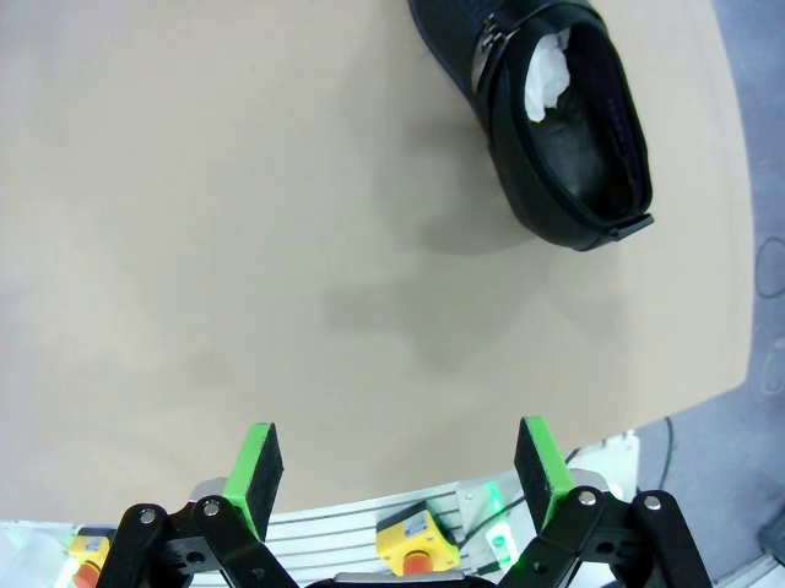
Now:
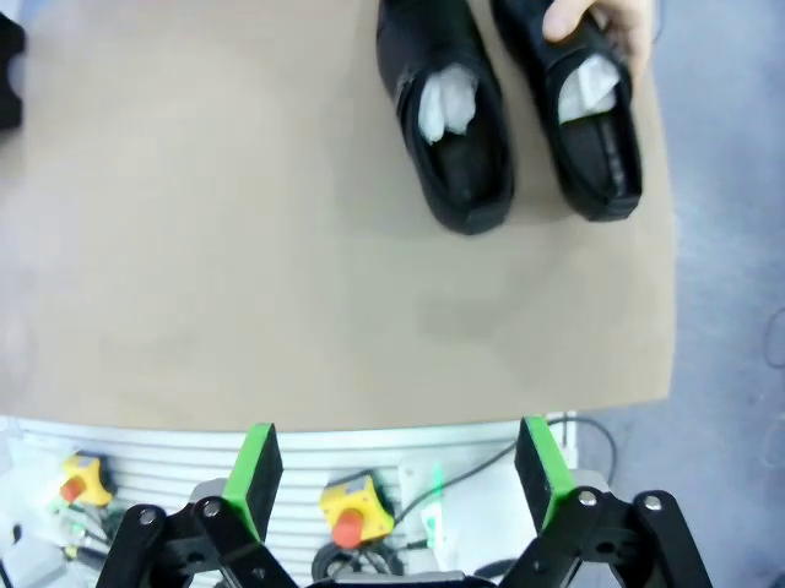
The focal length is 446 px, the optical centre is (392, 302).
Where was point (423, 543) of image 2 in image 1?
[495, 565]
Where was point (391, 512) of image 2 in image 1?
[453, 539]
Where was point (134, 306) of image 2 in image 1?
[114, 387]
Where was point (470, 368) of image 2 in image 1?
[561, 394]
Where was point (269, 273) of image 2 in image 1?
[294, 322]
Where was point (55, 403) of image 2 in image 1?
[46, 504]
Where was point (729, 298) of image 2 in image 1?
hidden
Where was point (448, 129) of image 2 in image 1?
[551, 108]
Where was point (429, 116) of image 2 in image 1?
[530, 92]
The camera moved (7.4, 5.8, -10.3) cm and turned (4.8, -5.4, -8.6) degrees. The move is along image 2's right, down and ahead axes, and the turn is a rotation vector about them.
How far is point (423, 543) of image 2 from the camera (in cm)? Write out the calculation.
In image 1: (495, 565)
Lens distortion: too large to triangulate
Depth by eye ≈ 54.3 cm
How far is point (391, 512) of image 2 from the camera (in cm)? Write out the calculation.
In image 1: (453, 539)
Lens distortion: too large to triangulate
Depth by eye ≈ 57.7 cm
